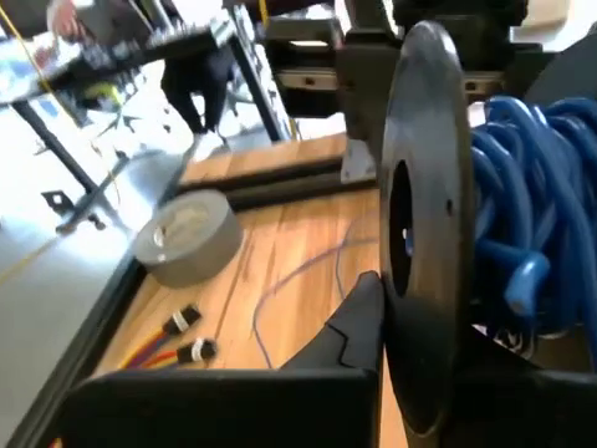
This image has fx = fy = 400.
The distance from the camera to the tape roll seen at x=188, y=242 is 19.9 inches.
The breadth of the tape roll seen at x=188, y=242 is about 5.1 inches.
